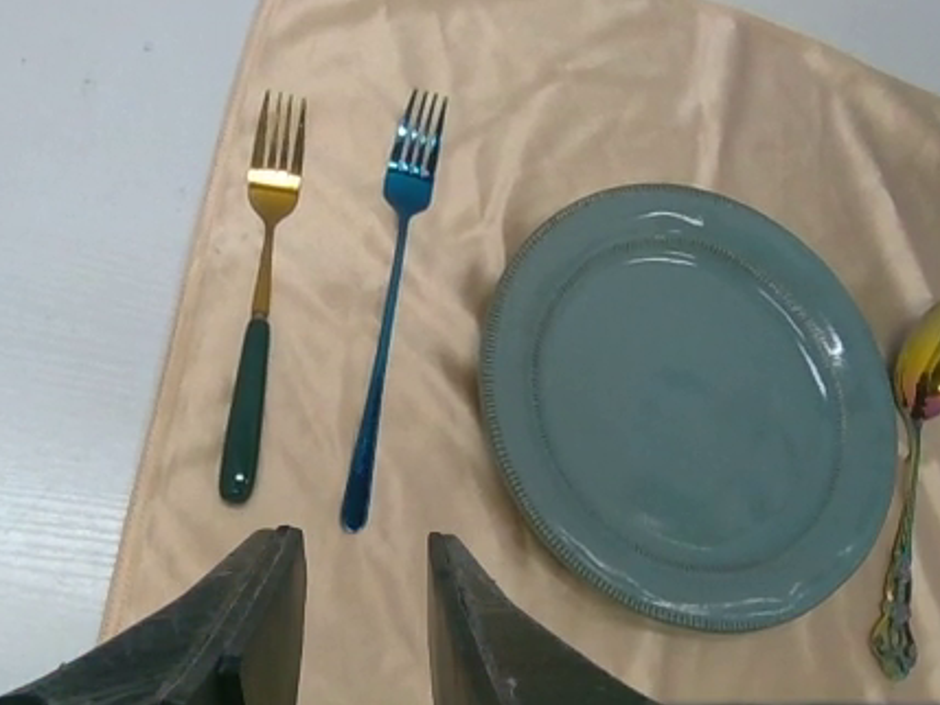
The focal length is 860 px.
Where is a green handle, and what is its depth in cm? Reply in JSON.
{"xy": [246, 403], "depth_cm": 35.9}
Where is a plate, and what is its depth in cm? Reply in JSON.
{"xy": [691, 414], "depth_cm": 41.2}
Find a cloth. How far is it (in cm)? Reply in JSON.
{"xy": [588, 75], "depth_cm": 45.8}
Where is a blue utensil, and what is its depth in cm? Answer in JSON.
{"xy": [413, 163], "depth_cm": 41.2}
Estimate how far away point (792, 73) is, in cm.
49.6
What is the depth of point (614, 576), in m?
0.37
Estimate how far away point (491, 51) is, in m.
0.45
